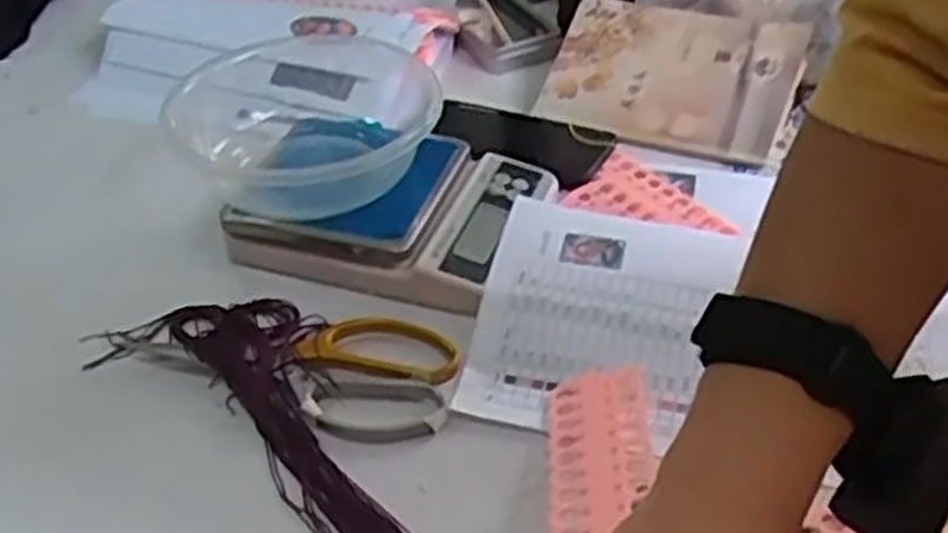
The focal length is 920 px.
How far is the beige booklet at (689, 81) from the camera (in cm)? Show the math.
Endpoints: (556, 59), (794, 98)
Real span ≈ 20.4 cm
Span in the image = √((794 − 556)² + (98 − 59)²) = 241 px
Distance = focal length × real span / span in the image = 920 × 20.4 / 241 = 77.9 cm
